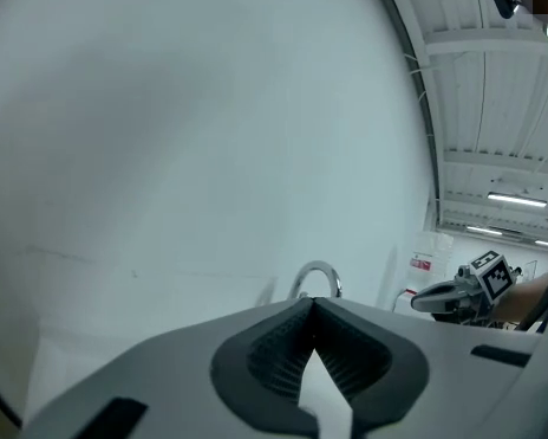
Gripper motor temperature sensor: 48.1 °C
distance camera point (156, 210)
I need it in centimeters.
31 centimetres

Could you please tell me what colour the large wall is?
White, with a slight bluish-grey tint

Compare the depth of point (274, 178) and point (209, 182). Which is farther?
point (274, 178)

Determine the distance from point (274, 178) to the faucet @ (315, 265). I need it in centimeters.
24 centimetres

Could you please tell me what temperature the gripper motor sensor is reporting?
The gripper motor temperature sensor reads 48.1 °C.

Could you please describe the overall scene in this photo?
The view looks past a gripper with dark, ridged fingers toward a large, plain wall, with a shiny curved piece like a faucet spout just beyond the fingers. On the right, a second gripper-like device with a black-and-white square marker is visible near someone's arm. Behind it is an indoor space with a ribbed ceiling and bright strip lights.

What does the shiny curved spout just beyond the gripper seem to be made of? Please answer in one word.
Metal

